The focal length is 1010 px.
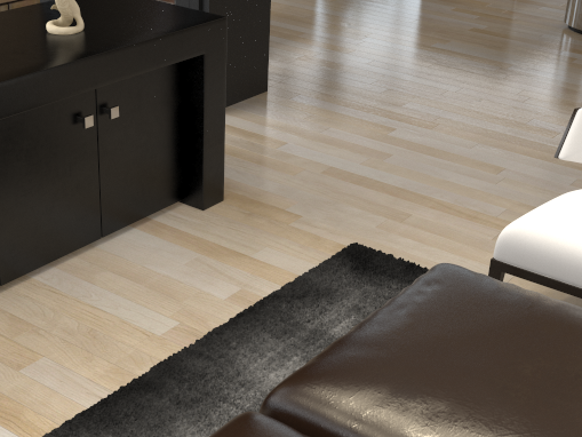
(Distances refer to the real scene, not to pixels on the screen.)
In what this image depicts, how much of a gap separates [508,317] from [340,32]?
4.28m

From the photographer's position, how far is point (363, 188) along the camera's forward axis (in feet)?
13.8

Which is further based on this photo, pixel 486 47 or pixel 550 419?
pixel 486 47

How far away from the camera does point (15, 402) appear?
9.08 ft

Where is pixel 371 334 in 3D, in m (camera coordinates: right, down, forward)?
(0.18, 0.27, 2.30)

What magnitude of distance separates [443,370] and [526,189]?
228 cm

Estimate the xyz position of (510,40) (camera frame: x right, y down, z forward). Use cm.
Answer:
(138, -112, 642)

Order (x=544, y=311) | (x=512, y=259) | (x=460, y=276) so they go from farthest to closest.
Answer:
1. (x=512, y=259)
2. (x=460, y=276)
3. (x=544, y=311)

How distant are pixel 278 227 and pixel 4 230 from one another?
1.07 metres

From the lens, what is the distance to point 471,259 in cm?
368

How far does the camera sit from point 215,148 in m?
3.89

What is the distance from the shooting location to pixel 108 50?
326cm

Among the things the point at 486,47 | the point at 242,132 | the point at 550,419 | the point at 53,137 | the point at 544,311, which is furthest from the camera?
the point at 486,47

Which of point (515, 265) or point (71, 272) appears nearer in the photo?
point (515, 265)

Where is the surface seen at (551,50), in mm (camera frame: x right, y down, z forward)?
(1601, -1027, 6252)

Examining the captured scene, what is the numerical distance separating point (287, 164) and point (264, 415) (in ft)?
8.06

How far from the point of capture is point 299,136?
4.72 metres

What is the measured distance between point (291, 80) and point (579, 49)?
199 cm

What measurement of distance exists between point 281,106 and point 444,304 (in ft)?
9.19

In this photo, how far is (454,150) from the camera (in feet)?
15.3

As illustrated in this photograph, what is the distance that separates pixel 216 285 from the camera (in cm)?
342

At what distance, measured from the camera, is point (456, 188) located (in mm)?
4261

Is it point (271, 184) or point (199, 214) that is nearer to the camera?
point (199, 214)
